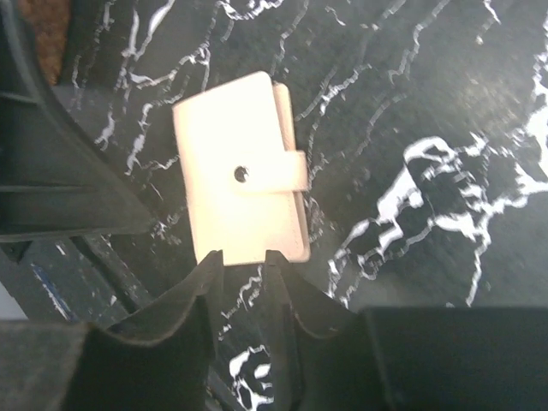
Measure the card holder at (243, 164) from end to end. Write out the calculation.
Physical size ≈ 10.6 cm
Endpoints: (230, 82), (259, 262)
Size in the image = √((259 - 230)² + (262 - 82)²) = 182 px
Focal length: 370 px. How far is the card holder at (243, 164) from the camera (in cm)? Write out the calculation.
Distance = focal length × physical size / size in the image = 370 × 10.6 / 182 = 21.5 cm
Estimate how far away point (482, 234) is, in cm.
17.6
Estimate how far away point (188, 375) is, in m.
0.065
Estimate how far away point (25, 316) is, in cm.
38.9
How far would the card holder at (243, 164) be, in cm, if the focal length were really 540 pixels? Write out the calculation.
Distance = focal length × physical size / size in the image = 540 × 10.6 / 182 = 31.5 cm
